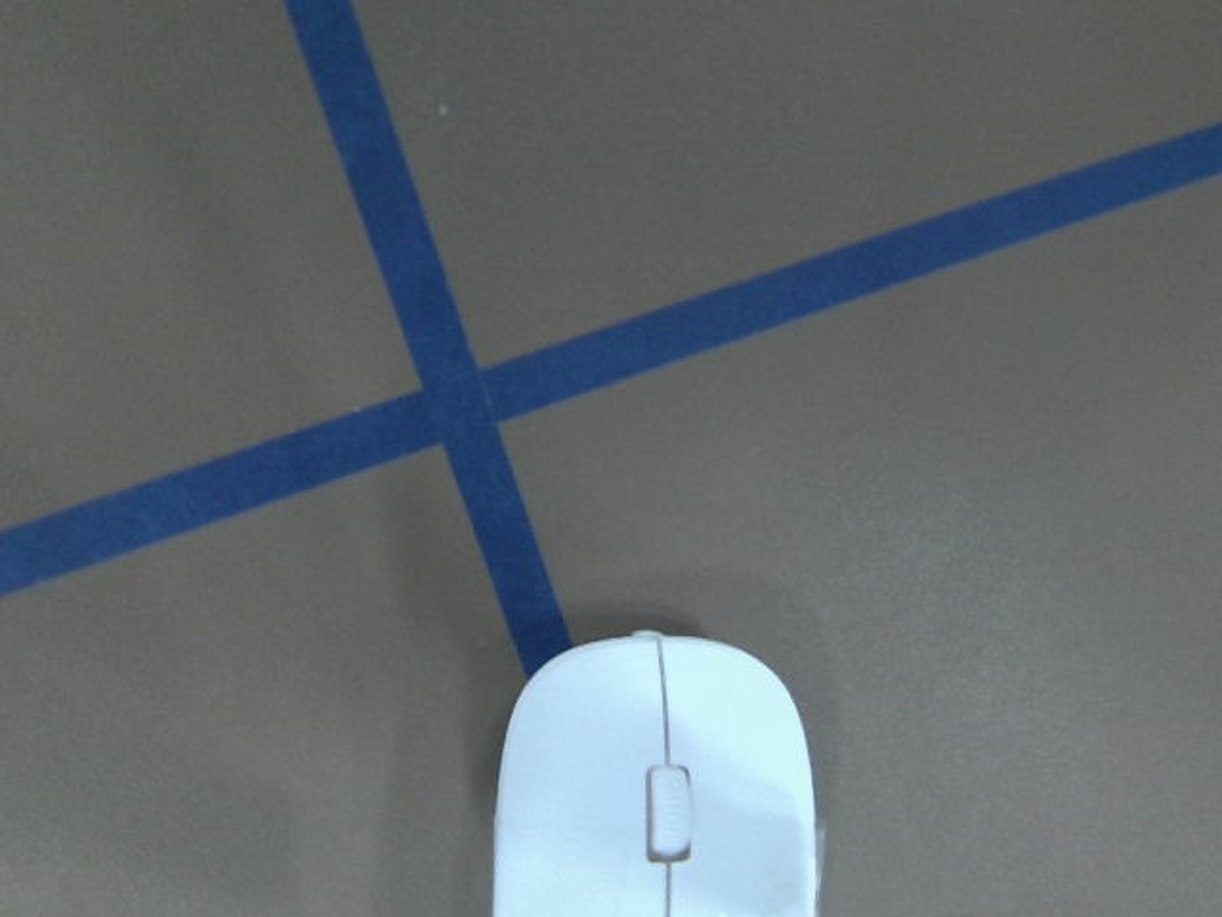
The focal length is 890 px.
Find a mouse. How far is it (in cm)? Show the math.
Position in the image: (655, 784)
Edge pixels: (499, 773), (812, 773)
Span in the image = 812 − 499 = 313 px
True span ≈ 5.2 cm
Depth = focal length × true span / span in the image = 890 × 5.2 / 313 = 14.8 cm
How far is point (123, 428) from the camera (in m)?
0.15
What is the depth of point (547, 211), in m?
0.16
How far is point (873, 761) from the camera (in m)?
0.18
